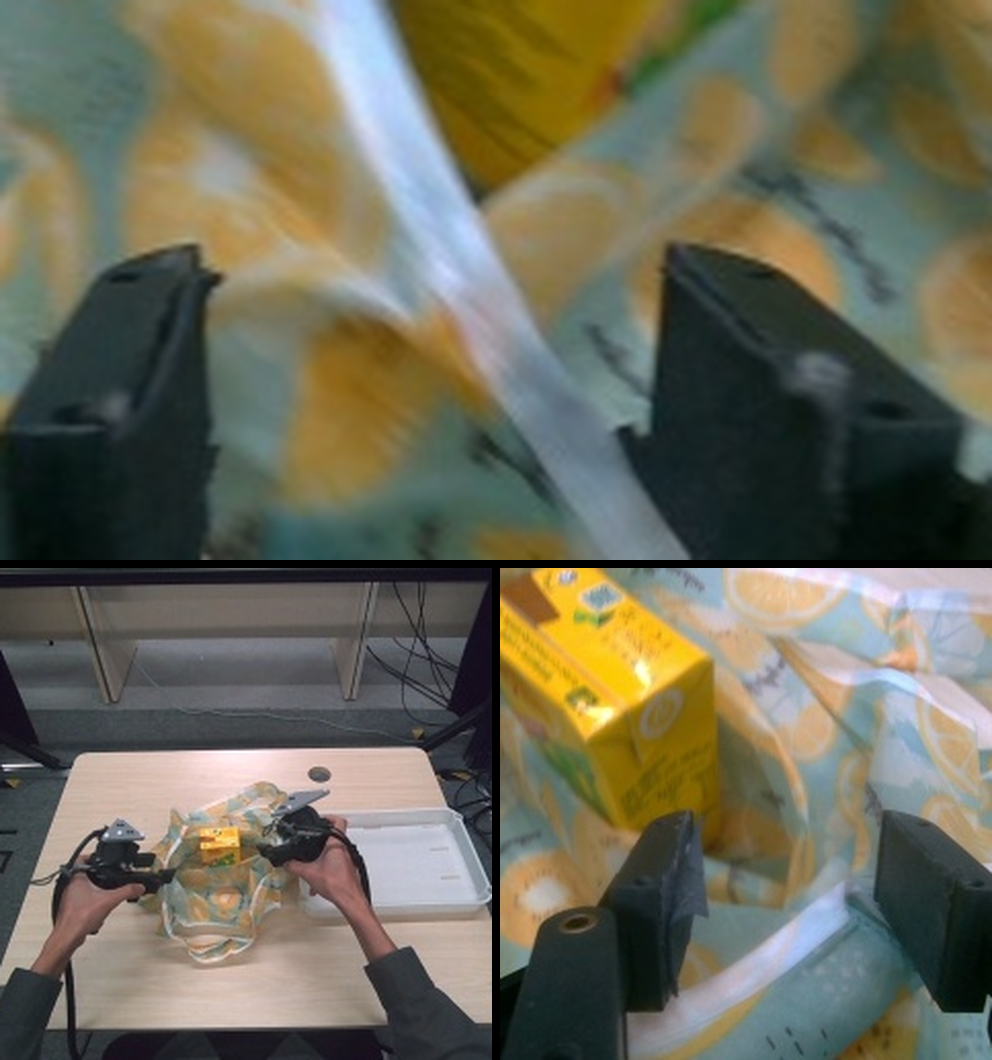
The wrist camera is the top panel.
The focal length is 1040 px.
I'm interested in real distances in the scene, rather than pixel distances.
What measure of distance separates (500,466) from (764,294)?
5.2 cm

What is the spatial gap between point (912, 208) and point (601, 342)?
83mm

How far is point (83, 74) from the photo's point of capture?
145 millimetres

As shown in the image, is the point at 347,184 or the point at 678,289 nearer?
the point at 678,289

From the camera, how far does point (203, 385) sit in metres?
0.093

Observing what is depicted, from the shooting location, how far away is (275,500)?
0.128 metres

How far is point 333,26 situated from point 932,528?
0.086 meters

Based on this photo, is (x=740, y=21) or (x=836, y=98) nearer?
(x=740, y=21)

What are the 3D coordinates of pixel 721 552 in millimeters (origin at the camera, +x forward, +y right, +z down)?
(92, 19, 23)

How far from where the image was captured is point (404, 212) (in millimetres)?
124

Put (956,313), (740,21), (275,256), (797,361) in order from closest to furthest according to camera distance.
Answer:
1. (797,361)
2. (275,256)
3. (740,21)
4. (956,313)

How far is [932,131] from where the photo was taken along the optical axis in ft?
0.804

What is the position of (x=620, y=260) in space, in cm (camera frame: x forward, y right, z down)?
(20.2, 2.3, -0.4)

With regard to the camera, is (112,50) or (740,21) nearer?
(112,50)

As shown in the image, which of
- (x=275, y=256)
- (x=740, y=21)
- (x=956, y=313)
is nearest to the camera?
(x=275, y=256)

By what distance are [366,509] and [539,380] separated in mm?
41

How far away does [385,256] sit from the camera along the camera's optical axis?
0.410 feet

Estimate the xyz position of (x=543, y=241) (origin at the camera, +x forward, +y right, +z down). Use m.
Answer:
(0.179, 0.007, -0.007)

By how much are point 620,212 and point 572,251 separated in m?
0.012

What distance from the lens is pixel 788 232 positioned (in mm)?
233

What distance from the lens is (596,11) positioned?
0.504 feet

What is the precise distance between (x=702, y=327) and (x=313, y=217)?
56 mm

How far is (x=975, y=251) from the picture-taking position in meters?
0.242
